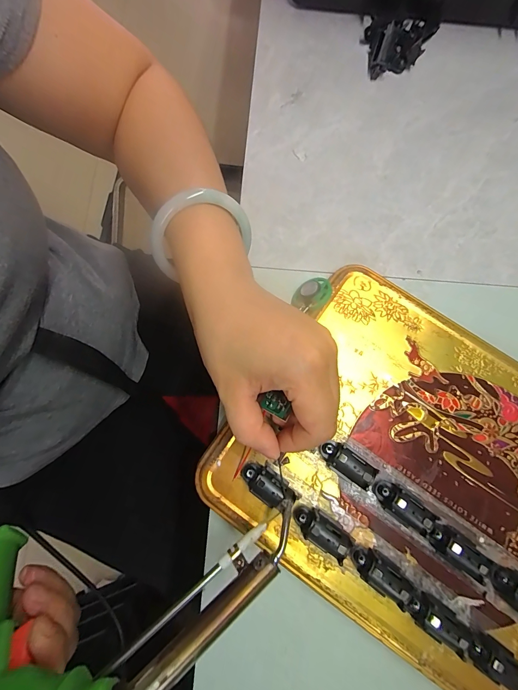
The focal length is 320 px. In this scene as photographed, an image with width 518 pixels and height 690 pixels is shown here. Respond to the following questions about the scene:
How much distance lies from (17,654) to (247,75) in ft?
7.785

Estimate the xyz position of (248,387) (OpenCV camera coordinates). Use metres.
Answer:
(-0.005, 0.022, 0.166)

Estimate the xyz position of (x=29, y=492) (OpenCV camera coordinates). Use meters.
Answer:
(-0.229, 0.148, 0.322)

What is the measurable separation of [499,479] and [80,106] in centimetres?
36.4

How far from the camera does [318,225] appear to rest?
10.04 inches

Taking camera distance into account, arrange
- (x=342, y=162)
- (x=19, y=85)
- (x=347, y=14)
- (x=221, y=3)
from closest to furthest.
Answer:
1. (x=19, y=85)
2. (x=342, y=162)
3. (x=347, y=14)
4. (x=221, y=3)

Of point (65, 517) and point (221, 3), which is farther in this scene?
point (221, 3)

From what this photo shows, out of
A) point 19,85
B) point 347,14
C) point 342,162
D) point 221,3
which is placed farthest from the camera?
point 221,3

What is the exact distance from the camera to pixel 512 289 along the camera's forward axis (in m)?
0.243

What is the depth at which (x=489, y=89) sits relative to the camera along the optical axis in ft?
0.940

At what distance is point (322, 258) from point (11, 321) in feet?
0.758

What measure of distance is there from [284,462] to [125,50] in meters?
0.302

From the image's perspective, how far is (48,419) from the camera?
0.310 metres

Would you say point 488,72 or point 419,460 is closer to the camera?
point 419,460

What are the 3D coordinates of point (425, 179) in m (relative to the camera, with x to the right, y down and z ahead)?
(0.137, -0.137, 0.265)

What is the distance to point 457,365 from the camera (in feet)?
0.711

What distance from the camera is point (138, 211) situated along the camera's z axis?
86.5 cm

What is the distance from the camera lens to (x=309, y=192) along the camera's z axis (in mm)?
262

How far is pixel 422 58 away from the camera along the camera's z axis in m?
0.289

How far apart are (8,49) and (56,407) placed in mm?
266

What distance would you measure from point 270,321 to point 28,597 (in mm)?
193

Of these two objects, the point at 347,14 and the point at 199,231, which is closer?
the point at 199,231

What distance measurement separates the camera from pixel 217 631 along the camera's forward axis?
0.472 feet
